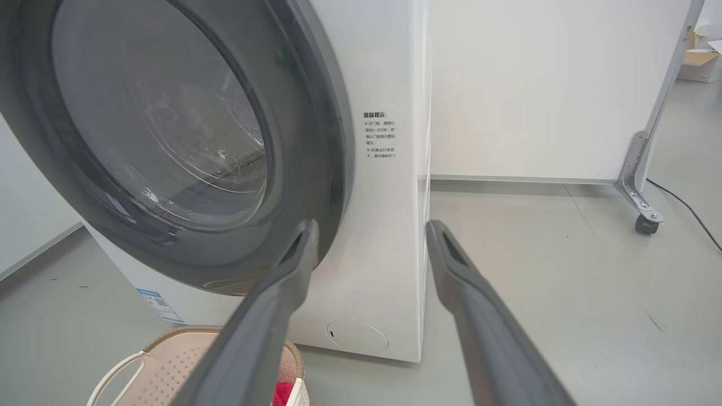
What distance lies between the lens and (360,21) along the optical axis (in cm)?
20.7

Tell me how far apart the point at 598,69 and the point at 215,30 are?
33.01 inches

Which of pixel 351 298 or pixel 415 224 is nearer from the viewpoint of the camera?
pixel 415 224

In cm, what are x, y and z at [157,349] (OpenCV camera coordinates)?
(-32.3, 23.4, 43.1)

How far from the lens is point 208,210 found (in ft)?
1.295

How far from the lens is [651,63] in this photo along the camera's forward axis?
0.607 meters

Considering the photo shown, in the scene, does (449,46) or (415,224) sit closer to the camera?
(415,224)

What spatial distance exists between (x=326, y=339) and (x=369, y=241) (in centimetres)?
25.7

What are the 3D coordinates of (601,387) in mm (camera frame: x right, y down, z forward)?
(397, 303, 433)

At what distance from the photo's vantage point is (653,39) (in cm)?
57.9

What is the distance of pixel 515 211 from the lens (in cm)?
83.1

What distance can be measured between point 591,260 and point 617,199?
32.3cm

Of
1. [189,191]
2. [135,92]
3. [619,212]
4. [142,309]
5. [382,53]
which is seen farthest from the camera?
[619,212]

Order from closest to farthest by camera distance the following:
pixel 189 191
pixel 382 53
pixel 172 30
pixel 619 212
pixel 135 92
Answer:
pixel 382 53
pixel 172 30
pixel 135 92
pixel 189 191
pixel 619 212

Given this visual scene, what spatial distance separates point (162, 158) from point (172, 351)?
315 mm

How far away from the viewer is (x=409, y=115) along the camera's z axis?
0.238 meters

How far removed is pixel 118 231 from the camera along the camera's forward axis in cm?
39.2

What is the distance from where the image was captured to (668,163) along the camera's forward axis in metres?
0.955

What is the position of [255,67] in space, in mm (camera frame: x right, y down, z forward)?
(-83, -108, 219)

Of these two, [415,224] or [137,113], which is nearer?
[415,224]

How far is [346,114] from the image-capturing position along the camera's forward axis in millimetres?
237

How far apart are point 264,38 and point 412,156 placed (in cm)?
15.4

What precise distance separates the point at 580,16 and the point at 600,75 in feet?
0.501
